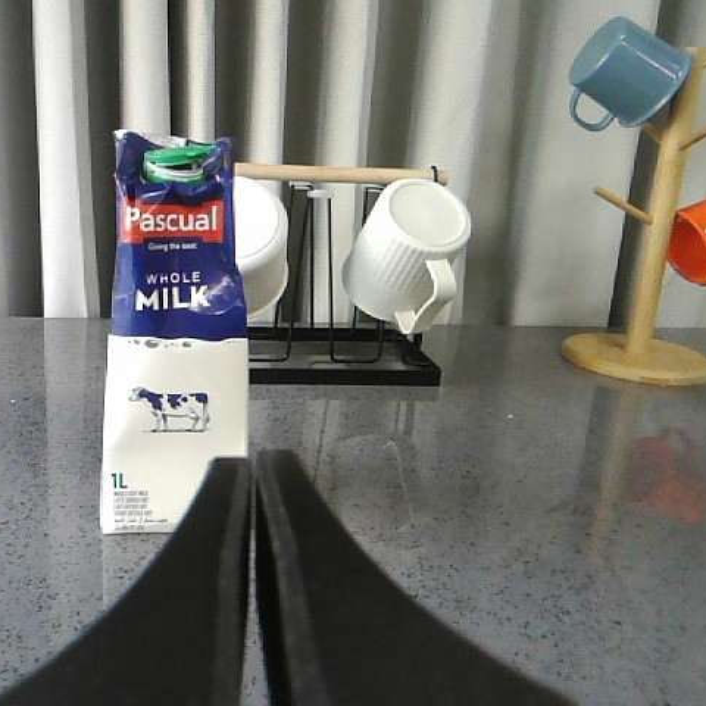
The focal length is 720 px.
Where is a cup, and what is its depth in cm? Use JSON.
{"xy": [625, 69], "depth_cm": 60.6}
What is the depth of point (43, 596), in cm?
33.4
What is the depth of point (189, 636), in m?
0.07
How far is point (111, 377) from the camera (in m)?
0.35
